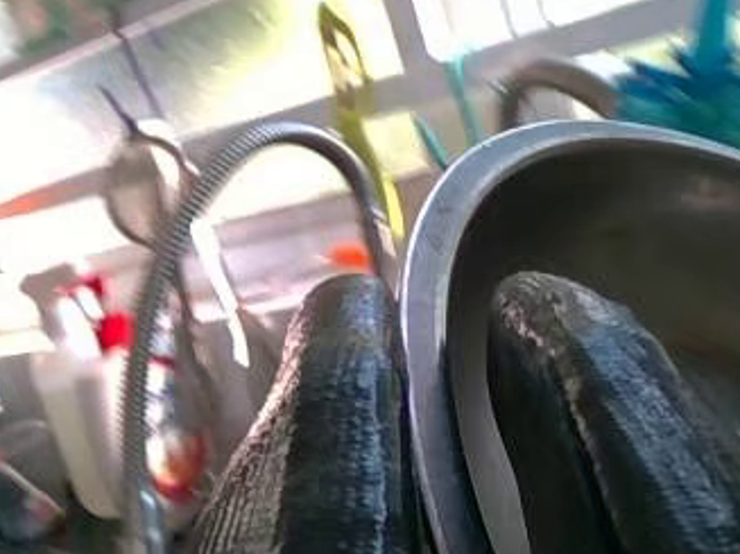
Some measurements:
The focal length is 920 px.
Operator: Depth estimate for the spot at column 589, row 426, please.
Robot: around 72 millimetres
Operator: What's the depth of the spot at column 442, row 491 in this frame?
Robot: around 83 millimetres
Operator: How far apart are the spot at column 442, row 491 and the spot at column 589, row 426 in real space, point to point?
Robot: around 17 millimetres
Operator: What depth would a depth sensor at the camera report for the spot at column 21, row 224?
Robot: around 780 millimetres
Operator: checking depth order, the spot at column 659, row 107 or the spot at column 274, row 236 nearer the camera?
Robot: the spot at column 659, row 107
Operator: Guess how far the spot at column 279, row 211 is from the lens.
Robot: around 663 millimetres
